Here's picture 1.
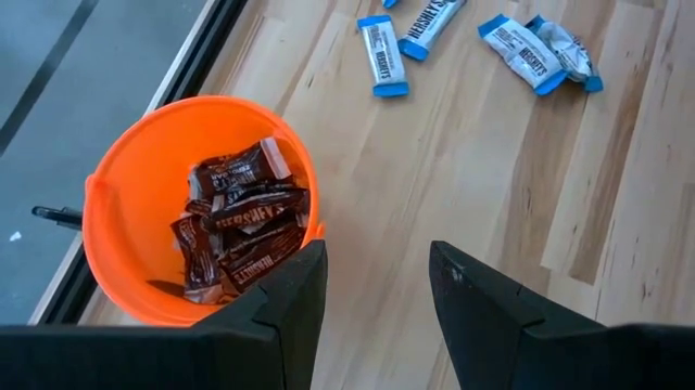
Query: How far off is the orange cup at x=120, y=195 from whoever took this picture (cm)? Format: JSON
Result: {"value_cm": 24.0}
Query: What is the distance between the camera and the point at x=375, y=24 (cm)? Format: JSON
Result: {"value_cm": 35.4}
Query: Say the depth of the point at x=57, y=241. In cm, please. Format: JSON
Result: {"value_cm": 127.8}
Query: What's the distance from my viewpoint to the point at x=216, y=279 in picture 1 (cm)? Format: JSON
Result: {"value_cm": 25.1}
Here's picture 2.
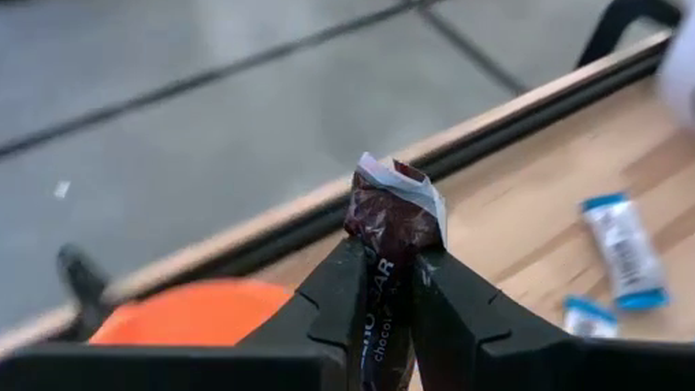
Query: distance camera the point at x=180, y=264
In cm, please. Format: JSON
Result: {"value_cm": 32.7}
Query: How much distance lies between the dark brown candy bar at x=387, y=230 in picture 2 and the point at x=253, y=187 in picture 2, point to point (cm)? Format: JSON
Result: {"value_cm": 138.9}
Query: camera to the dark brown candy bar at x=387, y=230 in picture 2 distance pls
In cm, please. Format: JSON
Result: {"value_cm": 9.7}
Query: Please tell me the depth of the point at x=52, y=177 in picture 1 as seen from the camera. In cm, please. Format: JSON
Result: {"value_cm": 134.2}
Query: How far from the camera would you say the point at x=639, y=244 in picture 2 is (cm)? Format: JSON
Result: {"value_cm": 31.5}
